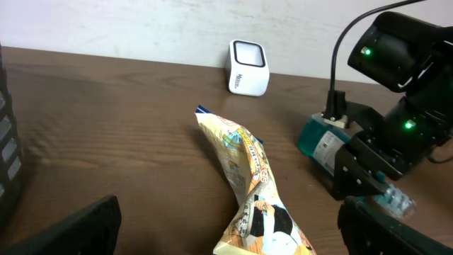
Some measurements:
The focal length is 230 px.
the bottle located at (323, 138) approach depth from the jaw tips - 232 millimeters.
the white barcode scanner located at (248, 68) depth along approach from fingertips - 426 millimeters.
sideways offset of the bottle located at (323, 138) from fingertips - 143 millimeters right.
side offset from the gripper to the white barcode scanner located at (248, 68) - 42 millimeters right.
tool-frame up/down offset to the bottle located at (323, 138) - 94 millimeters down.
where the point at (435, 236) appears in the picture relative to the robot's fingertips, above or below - Below.
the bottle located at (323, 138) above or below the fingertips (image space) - Above.
